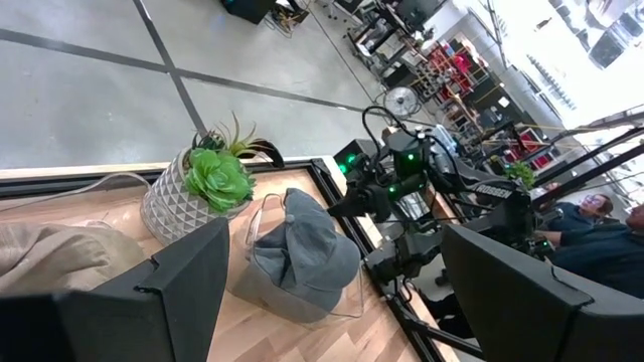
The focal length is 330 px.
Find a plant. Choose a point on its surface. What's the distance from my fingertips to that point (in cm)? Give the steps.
Where the fingertips would meet: at (354, 241), depth ~ 11.0 cm
Plant: at (219, 182), depth ~ 47.0 cm
Ahead = object depth - fingertip depth = 47.0 - 11.0 = 36.0 cm
Right of the fingertips ~ -16.0 cm
Down from the fingertips ~ -2.1 cm
Distance = sqrt(ahead**2 + right**2 + down**2) = sqrt(36.0**2 + (-16.0)**2 + (-2.1)**2) = 39.5 cm
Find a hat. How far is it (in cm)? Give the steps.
Pixel: (305, 255)
Edges: (273, 310), (330, 218)
Apparent size = sqrt((330 - 273)**2 + (310 - 218)**2) = 108 px
Actual size ~ 20.1 cm
Depth = focal length * actual size / apparent size = 330 * 20.1 / 108 = 61.4 cm
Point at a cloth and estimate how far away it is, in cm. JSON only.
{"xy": [56, 256], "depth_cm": 32.7}
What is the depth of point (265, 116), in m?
2.684
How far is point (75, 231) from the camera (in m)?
0.353
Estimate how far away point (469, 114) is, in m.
4.996
